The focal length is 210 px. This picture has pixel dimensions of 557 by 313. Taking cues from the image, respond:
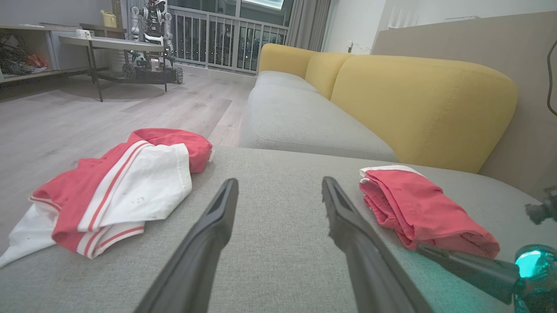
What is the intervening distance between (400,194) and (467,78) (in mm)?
637

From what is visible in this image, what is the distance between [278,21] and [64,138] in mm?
3611

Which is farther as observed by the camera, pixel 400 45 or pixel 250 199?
pixel 400 45

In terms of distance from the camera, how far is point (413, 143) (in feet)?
2.552

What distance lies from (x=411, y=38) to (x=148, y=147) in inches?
65.63

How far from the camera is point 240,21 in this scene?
11.698 ft

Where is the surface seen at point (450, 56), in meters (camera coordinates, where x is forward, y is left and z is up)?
(1.012, -0.849, 0.542)

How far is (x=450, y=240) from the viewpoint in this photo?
10.79 inches

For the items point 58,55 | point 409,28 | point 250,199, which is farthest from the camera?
point 58,55

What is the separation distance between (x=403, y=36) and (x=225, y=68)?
321.2cm

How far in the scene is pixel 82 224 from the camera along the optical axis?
0.205 meters

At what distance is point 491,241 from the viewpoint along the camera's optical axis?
0.264 meters

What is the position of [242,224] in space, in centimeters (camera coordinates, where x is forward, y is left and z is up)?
(28.3, 4.8, -7.9)

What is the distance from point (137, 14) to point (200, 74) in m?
1.484

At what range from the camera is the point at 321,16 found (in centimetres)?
336.9

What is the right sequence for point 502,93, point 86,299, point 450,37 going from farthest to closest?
point 450,37 > point 502,93 > point 86,299

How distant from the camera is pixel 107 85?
221.4cm

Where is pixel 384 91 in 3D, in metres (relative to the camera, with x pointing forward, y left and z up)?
(1.000, -0.500, 0.355)

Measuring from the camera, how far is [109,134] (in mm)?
1270

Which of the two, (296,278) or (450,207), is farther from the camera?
(450,207)

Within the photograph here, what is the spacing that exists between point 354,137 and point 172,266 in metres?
0.802

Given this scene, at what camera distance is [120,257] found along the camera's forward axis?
0.221m
